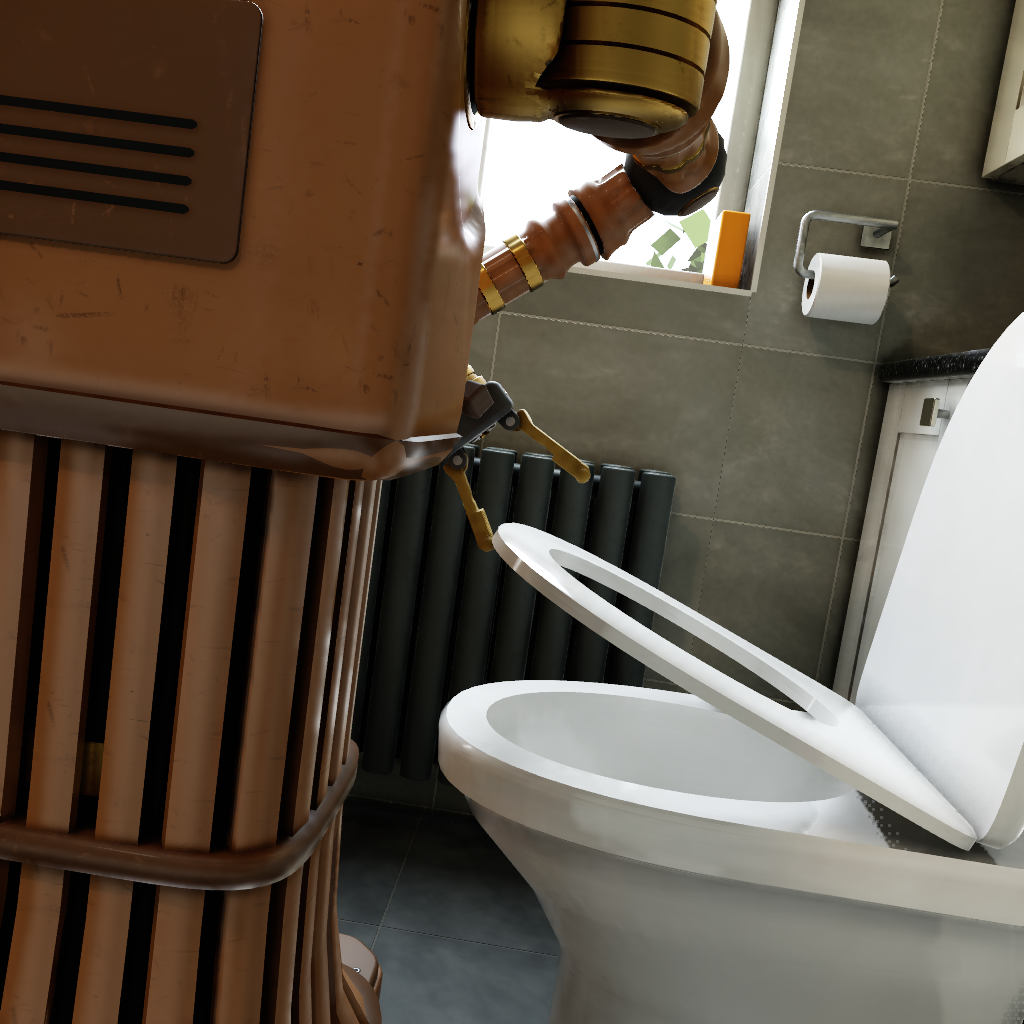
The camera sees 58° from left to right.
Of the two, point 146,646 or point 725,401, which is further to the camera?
point 725,401

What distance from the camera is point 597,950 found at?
866mm

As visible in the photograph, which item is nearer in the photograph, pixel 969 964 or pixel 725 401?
pixel 969 964

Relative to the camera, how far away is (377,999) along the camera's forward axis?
30.32 inches

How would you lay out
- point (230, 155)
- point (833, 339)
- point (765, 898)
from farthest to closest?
point (833, 339) → point (765, 898) → point (230, 155)

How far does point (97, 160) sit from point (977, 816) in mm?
789

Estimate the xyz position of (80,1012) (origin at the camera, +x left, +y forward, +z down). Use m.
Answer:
(0.229, 0.493, 0.266)

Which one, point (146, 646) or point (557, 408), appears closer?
point (146, 646)

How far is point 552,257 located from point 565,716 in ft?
1.65

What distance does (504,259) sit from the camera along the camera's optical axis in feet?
2.87

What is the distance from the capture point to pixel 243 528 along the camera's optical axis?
47.4 cm

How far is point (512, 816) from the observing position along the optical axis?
31.97 inches

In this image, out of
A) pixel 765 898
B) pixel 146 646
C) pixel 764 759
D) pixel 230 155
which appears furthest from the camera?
pixel 764 759

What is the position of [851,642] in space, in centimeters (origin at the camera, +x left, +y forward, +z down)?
(-52.6, 143.8, 20.2)

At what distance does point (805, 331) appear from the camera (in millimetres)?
1450

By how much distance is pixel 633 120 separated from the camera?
53.9 centimetres

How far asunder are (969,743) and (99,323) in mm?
761

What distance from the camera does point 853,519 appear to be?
1.48m

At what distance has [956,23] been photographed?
1386 mm

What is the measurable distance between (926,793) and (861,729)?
13.8 cm

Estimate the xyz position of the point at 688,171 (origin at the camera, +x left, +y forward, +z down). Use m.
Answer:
(-0.151, 0.794, -0.291)

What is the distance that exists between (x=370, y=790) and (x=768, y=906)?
93.5 centimetres

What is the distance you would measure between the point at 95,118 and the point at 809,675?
1349mm
